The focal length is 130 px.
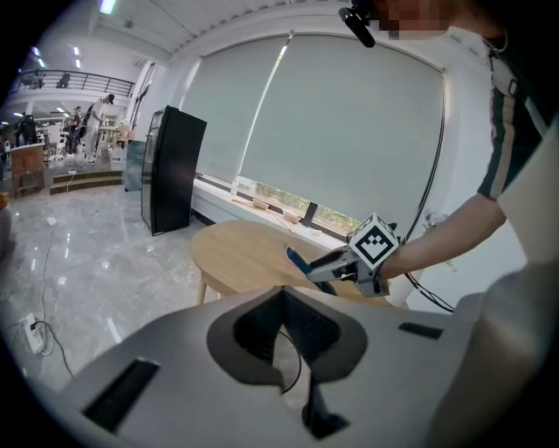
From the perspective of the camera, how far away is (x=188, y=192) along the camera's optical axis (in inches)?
44.20

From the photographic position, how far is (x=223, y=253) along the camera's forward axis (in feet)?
1.450

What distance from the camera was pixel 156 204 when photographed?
87.1 centimetres

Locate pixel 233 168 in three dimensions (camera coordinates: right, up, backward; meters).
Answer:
(-0.516, 0.604, -1.394)

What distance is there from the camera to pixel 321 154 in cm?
104.1

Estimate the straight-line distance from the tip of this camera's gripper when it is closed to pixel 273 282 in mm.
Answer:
317

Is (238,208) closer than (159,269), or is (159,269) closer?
(159,269)

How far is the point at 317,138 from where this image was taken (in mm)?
1022

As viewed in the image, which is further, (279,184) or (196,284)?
(279,184)

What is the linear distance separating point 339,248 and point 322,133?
3.635 feet

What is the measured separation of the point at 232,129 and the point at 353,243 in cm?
169.5

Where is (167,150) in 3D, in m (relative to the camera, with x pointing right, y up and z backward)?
(-0.878, 0.562, -0.774)

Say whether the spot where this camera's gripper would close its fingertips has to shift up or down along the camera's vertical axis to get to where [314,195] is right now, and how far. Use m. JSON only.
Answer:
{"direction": "up", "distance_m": 0.286}

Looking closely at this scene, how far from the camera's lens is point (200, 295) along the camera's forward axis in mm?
493

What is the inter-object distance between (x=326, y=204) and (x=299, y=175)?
355mm

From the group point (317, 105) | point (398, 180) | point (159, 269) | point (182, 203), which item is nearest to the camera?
point (159, 269)

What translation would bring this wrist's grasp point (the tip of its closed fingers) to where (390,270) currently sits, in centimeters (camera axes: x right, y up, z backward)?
(21.0, -4.3, -9.3)

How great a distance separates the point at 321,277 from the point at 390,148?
1251mm

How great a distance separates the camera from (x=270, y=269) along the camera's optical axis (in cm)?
44.5

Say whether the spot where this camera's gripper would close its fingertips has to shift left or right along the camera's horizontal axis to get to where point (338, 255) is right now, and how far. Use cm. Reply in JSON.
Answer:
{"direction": "right", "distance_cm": 13.5}

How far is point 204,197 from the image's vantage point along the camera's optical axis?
1353 millimetres

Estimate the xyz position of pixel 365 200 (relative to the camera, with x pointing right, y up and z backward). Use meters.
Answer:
(0.730, 0.176, -0.992)

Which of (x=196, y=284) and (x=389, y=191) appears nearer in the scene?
(x=196, y=284)

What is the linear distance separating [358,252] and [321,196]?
3.220 feet

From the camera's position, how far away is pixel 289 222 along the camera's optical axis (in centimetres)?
119.6

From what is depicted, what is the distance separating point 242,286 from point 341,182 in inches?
42.19

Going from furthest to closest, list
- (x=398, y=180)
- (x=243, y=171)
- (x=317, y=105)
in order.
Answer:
(x=243, y=171) > (x=317, y=105) > (x=398, y=180)
